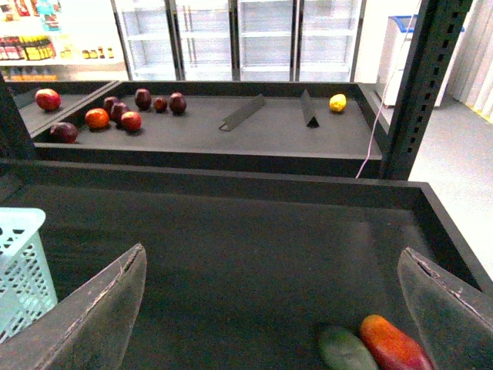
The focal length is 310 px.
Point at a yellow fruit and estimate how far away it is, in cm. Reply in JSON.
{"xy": [338, 102], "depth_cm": 128.6}
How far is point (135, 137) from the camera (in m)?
1.141
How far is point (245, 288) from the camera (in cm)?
57.5
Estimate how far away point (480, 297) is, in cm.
7.4
